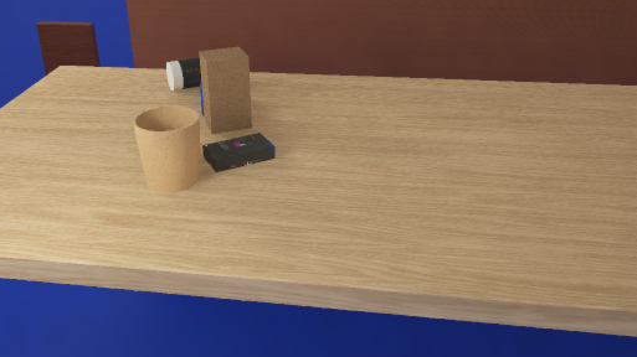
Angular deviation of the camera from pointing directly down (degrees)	61
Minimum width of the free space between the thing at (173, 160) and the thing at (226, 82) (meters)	0.064
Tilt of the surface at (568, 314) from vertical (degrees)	0
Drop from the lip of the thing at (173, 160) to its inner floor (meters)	0.077
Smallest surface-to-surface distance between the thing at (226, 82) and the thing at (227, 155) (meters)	0.056
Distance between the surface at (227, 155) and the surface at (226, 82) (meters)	0.122
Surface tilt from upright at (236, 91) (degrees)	0
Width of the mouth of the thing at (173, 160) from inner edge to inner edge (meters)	0.071
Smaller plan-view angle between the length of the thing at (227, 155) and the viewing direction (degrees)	61
